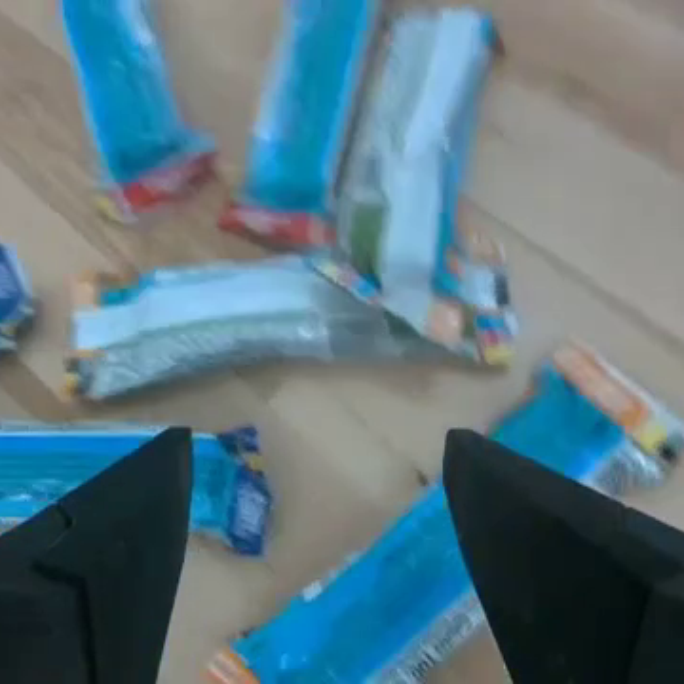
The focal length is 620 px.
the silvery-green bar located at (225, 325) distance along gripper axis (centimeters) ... 7.0
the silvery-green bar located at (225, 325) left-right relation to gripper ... left
